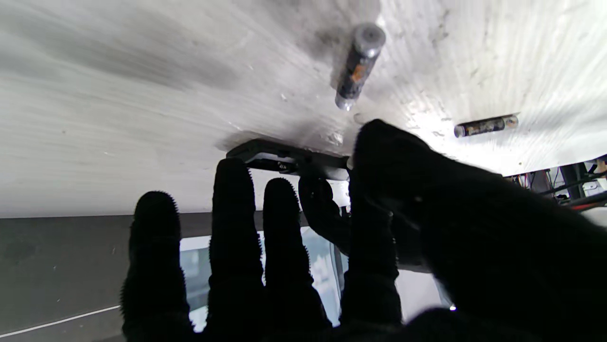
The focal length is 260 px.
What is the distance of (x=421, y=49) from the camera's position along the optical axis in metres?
0.10

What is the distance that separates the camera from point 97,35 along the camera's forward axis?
2.87 inches

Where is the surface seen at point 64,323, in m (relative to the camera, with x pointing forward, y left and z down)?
(0.372, 0.346, 0.221)

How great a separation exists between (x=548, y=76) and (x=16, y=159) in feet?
0.99

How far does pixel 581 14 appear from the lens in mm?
92

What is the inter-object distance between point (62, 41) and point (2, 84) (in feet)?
0.12

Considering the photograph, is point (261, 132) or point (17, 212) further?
point (17, 212)

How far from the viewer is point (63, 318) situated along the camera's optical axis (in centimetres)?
37.2

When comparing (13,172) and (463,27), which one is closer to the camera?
(463,27)

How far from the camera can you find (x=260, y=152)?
0.545 ft

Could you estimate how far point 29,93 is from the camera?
9.3cm

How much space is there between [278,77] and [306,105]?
1.21 inches

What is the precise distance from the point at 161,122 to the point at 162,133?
1.4 cm

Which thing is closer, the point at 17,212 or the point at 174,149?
the point at 174,149

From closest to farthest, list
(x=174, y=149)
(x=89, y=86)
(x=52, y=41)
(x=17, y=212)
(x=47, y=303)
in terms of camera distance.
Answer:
(x=52, y=41) < (x=89, y=86) < (x=174, y=149) < (x=17, y=212) < (x=47, y=303)

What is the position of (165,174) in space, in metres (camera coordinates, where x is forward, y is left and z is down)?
(0.220, 0.114, 0.001)

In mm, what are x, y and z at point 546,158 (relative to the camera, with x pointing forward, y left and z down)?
(459, -442, -25)

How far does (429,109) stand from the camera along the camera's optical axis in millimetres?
162

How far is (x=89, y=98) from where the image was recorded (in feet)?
0.33

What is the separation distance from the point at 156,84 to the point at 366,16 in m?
0.08

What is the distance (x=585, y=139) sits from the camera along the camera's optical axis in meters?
0.33

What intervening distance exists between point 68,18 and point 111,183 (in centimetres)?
19.4

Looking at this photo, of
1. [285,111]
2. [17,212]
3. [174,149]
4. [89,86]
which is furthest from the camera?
[17,212]
